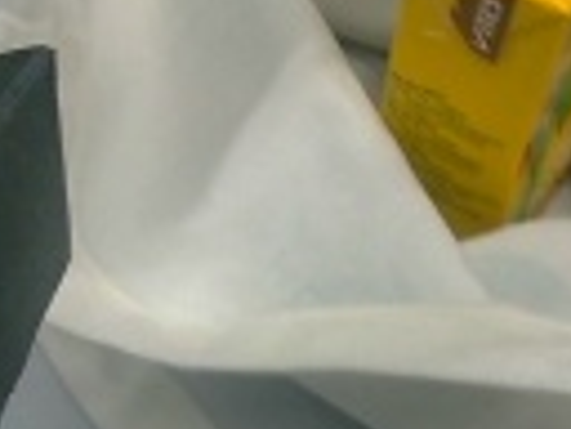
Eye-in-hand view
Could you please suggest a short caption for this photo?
White fabric-like material beside a printed box
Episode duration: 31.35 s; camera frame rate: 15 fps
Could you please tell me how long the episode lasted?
31.35 s
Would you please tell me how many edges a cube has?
A cube has 12 edges.
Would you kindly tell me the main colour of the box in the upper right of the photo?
The box is mainly yellow.
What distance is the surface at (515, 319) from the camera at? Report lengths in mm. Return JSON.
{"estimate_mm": 194}
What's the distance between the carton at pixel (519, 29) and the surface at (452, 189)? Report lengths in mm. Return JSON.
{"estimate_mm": 56}
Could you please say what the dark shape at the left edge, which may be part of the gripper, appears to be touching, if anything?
It appears to be against or overlapping the white sheet-like material, though it isn't clear whether it is gripping it.
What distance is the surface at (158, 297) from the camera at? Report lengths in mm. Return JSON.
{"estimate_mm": 251}
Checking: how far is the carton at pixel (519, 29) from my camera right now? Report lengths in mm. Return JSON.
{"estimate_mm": 212}
